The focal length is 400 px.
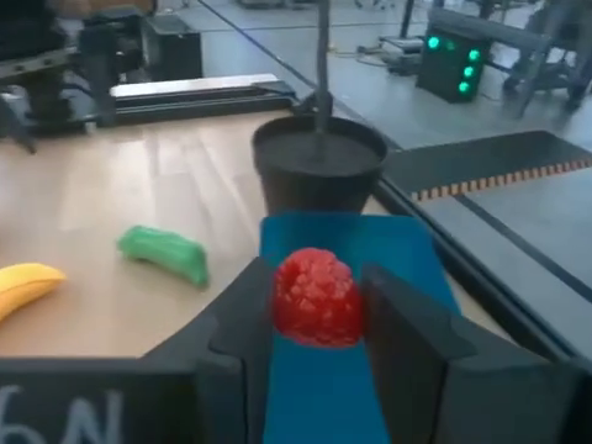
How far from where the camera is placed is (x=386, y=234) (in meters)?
0.335

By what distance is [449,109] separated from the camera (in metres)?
3.184

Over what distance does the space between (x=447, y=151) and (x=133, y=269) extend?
2.536 meters

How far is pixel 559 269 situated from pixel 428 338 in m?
2.030

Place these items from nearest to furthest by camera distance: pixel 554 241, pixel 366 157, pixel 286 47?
pixel 366 157 < pixel 554 241 < pixel 286 47

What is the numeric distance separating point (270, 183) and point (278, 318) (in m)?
0.245

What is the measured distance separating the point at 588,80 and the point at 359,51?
1946 mm

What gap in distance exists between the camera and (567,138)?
285.0cm

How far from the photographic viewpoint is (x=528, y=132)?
114.31 inches

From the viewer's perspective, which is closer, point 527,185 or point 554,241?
point 554,241

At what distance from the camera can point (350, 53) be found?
13.571 ft

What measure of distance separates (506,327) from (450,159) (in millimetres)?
2349

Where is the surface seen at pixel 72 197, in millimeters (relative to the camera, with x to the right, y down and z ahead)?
(-251, -27, 433)

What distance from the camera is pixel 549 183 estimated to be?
93.45 inches

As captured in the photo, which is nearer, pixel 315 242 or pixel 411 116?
pixel 315 242

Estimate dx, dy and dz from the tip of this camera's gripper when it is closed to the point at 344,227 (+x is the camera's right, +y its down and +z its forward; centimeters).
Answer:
(3.5, -1.4, 22.3)

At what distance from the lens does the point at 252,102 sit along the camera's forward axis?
2.154 ft

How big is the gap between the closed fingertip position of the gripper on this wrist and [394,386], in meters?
0.037

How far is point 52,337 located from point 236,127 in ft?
1.339

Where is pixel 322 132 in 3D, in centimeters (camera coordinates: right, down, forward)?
(2.2, -7.7, 34.9)

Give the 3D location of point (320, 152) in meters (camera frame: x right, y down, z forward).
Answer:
(0.021, -0.062, 0.357)

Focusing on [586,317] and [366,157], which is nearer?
[366,157]

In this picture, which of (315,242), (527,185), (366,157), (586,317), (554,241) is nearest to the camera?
(315,242)

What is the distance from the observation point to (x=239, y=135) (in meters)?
0.589

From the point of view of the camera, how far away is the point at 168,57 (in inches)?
88.23

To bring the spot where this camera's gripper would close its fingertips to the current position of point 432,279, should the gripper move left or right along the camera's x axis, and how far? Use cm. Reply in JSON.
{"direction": "right", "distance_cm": 9.2}

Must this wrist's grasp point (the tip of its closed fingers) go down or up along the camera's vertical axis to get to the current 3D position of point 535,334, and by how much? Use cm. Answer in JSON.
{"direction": "down", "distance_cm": 6.6}
